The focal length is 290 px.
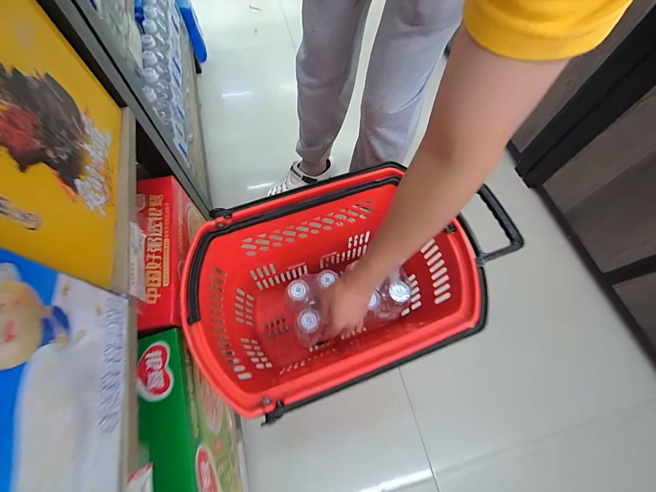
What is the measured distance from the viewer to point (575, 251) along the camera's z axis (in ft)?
2.975

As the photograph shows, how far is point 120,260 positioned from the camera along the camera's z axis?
322mm

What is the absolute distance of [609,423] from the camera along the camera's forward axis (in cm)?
81.3

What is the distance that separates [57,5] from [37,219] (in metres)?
0.251

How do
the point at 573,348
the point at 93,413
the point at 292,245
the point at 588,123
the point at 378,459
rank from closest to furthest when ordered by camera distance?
the point at 93,413 < the point at 292,245 < the point at 378,459 < the point at 588,123 < the point at 573,348

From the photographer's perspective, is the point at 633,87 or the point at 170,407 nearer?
the point at 170,407

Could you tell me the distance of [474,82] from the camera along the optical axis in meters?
0.231

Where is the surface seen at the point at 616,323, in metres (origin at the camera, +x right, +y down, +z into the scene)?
(0.839, 0.225, 0.850)

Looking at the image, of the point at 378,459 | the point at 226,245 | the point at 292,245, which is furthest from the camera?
the point at 378,459

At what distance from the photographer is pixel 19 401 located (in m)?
0.174

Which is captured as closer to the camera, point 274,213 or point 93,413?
point 93,413

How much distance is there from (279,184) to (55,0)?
2.061 ft

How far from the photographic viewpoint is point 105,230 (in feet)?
1.066

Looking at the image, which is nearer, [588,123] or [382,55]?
[382,55]

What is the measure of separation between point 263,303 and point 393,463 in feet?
1.652

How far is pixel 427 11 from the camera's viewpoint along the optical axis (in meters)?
0.374

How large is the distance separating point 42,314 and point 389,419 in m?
0.780

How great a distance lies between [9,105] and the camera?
23.4cm

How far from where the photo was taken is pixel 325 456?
0.762 meters

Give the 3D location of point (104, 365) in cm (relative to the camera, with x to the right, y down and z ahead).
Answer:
(-19.3, 10.3, 25.3)

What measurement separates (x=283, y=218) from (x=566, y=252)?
0.925 metres

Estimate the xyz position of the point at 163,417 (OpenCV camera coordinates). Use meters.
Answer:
(-0.220, 0.230, 0.393)

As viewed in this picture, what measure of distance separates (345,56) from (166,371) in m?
0.661
